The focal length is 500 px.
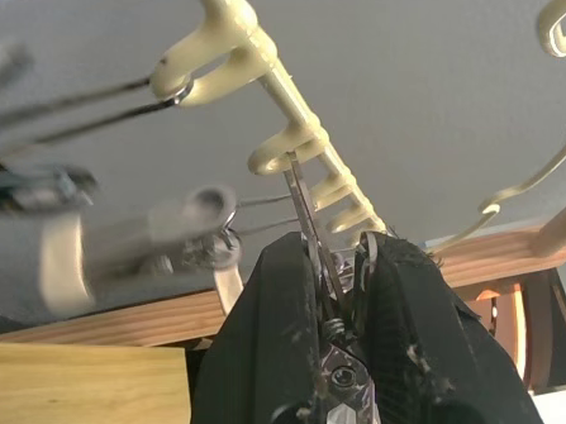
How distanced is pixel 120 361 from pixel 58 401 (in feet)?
0.326

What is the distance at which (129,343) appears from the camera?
21.34 inches

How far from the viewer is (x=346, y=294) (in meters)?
0.095

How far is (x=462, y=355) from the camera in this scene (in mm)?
63

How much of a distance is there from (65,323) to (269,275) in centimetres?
54.8

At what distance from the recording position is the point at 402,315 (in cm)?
6.9

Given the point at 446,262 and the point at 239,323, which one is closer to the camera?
the point at 239,323

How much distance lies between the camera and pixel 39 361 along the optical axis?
1.197 feet

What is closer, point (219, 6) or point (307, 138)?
point (219, 6)

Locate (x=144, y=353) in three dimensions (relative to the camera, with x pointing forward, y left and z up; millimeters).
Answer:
(528, 146, -149)

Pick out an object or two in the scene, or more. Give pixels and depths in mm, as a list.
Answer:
- small metal clip (338, 351): 90 mm

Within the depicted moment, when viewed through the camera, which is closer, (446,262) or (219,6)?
(219,6)

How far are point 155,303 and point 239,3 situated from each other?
49.8 centimetres

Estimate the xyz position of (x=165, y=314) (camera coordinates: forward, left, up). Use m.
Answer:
(0.535, 0.126, -0.109)

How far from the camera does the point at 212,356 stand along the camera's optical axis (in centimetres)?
6.7

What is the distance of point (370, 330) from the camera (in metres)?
0.083

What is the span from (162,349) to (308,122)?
0.513 metres

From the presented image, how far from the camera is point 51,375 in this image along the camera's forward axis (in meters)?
0.374
